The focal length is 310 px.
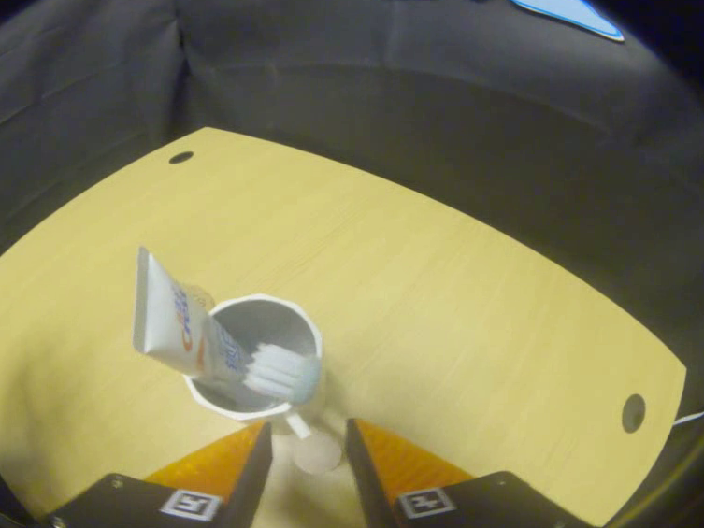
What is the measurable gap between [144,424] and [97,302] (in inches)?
7.18

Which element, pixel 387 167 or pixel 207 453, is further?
pixel 387 167

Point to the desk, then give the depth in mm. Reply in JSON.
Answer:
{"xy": [460, 296], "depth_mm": 291}

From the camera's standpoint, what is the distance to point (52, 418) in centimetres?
15.3

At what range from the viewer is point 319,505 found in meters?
0.148

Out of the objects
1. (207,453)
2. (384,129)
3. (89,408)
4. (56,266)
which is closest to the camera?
(207,453)

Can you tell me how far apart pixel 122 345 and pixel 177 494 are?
0.249 meters

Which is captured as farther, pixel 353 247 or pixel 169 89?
pixel 169 89

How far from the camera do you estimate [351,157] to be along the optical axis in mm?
571

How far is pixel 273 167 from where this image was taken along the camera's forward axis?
45.8 cm

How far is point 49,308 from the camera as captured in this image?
24.4 cm

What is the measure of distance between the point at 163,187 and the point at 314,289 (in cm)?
35.2

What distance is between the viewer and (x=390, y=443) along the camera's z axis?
10.8 cm

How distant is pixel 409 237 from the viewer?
0.348 m

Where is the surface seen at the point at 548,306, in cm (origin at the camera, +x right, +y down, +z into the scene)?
(21.1, 4.1, 27.7)

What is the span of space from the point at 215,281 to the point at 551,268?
1.265 ft

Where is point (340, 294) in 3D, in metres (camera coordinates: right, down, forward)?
(-0.010, 0.031, 0.282)

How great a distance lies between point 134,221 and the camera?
1.189ft
